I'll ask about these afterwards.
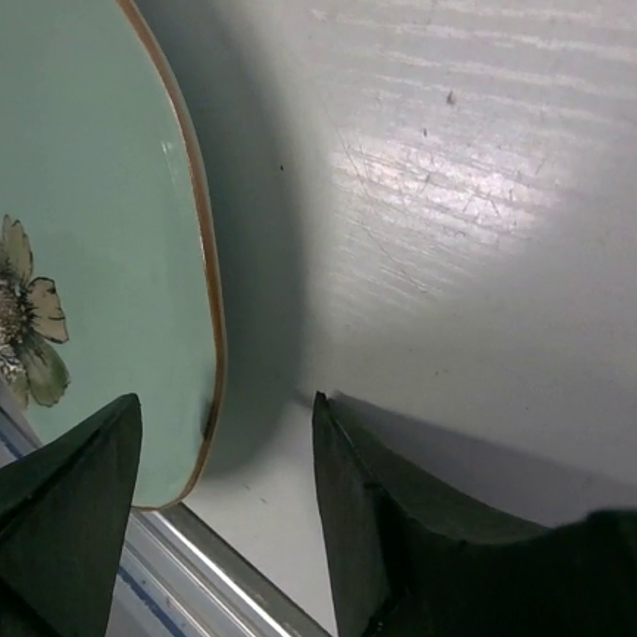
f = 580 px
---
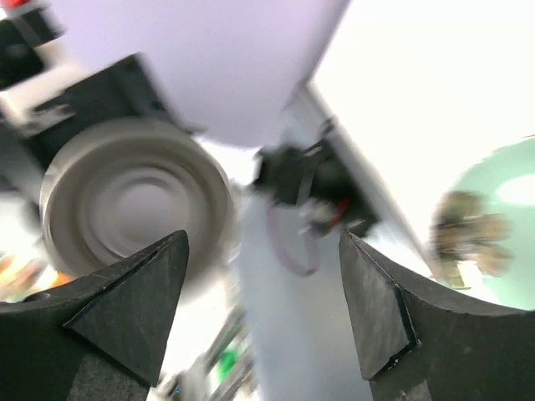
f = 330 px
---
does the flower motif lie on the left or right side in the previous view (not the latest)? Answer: left
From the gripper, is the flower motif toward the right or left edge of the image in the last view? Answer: right
